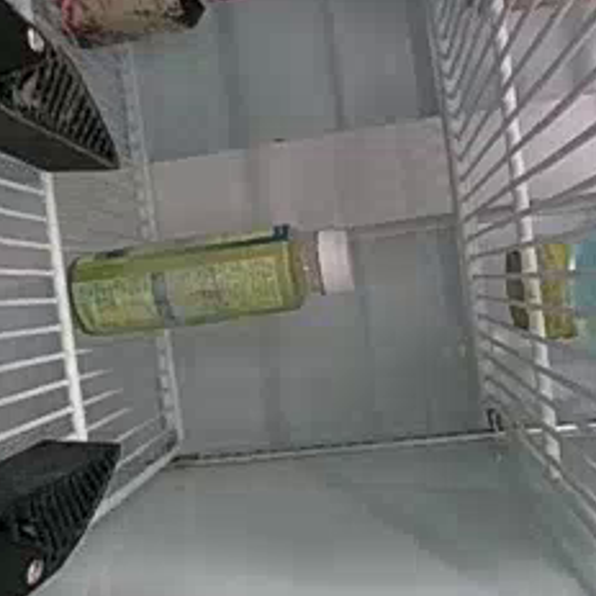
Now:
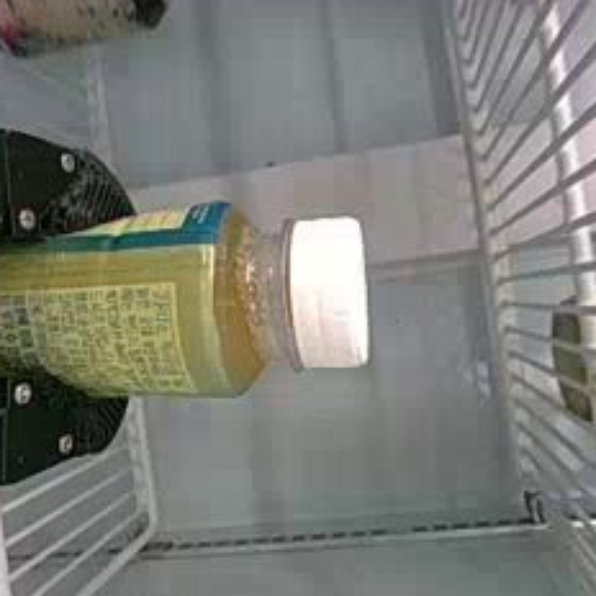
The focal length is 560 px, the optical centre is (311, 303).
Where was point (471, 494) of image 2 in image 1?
[445, 414]
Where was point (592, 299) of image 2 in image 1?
[528, 236]
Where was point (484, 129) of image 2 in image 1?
[457, 113]
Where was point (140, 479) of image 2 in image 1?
[168, 402]
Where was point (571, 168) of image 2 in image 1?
[514, 141]
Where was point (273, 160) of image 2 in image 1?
[282, 137]
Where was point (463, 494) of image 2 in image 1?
[439, 414]
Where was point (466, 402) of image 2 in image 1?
[442, 339]
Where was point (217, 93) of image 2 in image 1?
[234, 78]
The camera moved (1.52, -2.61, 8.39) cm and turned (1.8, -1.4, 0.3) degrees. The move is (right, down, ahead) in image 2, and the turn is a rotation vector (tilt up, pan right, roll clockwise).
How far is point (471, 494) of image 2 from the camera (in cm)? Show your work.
In image 1: (445, 414)
Lens distortion: small
Without the rotation = (445, 414) rotated by (-1.8, 1.4, -0.3) degrees = (461, 432)
Shift in y = 432 - 494 = -62 px
Pixels from centre = 432 - 303 = 129 px
Depth = (focal length * move down - pixels from centre * move ahead) / shift = (560 * (-2.61) - 129 * 8.39) / (-62) = (-1461.6 - 1082.31) / (-62) = -2543.91 / (-62) = 41.0 cm
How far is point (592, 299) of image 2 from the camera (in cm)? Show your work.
In image 1: (528, 236)
Lens distortion: small
Without the rotation = (528, 236) rotated by (-1.8, 1.4, -0.3) degrees = (543, 252)
Shift in x = 543 - 592 = -49 px
Pixels from centre = 543 - 311 = 232 px
Depth = (focal length * move right - pixels from centre * move ahead) / shift = (560 * 1.52 - 232 * 8.39) / (-49) = (851.2 - 1946.48) / (-49) = -1095.28 / (-49) = 22.4 cm
